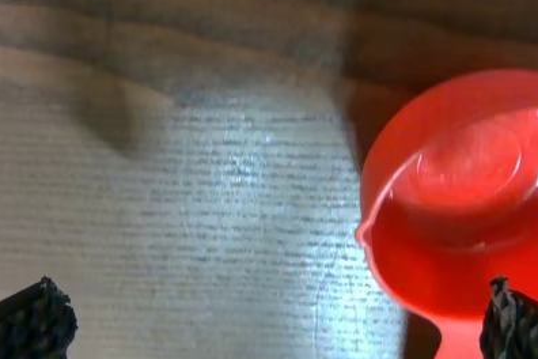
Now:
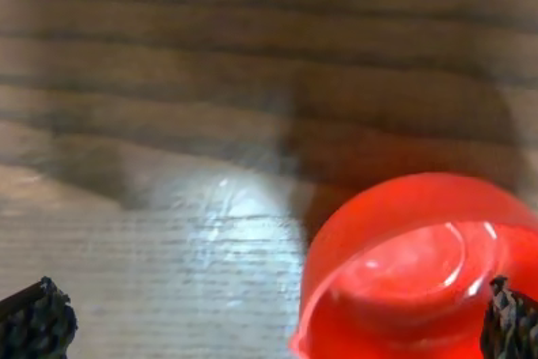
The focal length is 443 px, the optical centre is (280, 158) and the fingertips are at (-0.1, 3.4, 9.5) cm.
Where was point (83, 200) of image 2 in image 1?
[136, 95]
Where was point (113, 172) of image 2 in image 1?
[169, 65]
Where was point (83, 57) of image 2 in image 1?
out of view
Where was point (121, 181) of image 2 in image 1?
[177, 76]
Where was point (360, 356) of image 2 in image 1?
[414, 257]
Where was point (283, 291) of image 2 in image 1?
[332, 196]
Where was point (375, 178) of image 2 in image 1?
[438, 79]
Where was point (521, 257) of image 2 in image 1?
out of view
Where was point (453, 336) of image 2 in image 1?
[511, 239]
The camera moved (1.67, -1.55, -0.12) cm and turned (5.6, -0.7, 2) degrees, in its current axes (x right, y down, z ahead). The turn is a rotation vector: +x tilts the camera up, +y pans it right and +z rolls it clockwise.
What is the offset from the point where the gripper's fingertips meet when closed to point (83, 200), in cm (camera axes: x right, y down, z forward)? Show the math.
Match in image 1: (136, 95)
Lens distortion: small
Corrected for the turn = (136, 95) rotated by (-5.6, 0.7, -2) degrees = (142, 144)
Shift in x = 142 - 83 = 59 px
Pixels from centre = 142 - 280 = -138 px
Depth = (focal length * move right - pixels from centre * move ahead) / shift = (443 * 1.67 - (-138) * (-0.12)) / 59 = (739.81 - 16.56) / 59 = 723.25 / 59 = 12.3 cm
Right of the camera = (x - centre x) * depth / focal length = (83 - 280) * 12.3 / 443 = -5.5 cm
Down from the camera = (y - centre y) * depth / focal length = (200 - 158) * 12.3 / 443 = 1.2 cm
From the fingertips = (right, down, depth) - fingertips = (-5.5, 1.2, 12.3) - (-0.1, 3.4, 9.5) = (-5.4, -2.2, 2.8) cm
Would the fingertips close on that exact spot? no
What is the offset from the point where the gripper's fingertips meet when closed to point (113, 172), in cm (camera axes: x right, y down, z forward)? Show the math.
Match in image 1: (169, 65)
Lens distortion: small
Corrected for the turn = (169, 65) rotated by (-5.6, 0.7, -2) degrees = (174, 113)
Shift in x = 174 - 113 = 61 px
Pixels from centre = 174 - 280 = -106 px
Depth = (focal length * move right - pixels from centre * move ahead) / shift = (443 * 1.67 - (-106) * (-0.12)) / 61 = (739.81 - 12.72) / 61 = 727.09 / 61 = 11.9 cm
Right of the camera = (x - centre x) * depth / focal length = (113 - 280) * 11.9 / 443 = -4.5 cm
Down from the camera = (y - centre y) * depth / focal length = (172 - 158) * 11.9 / 443 = 0.4 cm
From the fingertips = (right, down, depth) - fingertips = (-4.5, 0.4, 11.9) - (-0.1, 3.4, 9.5) = (-4.4, -3.0, 2.4) cm
Would the fingertips close on that exact spot? no
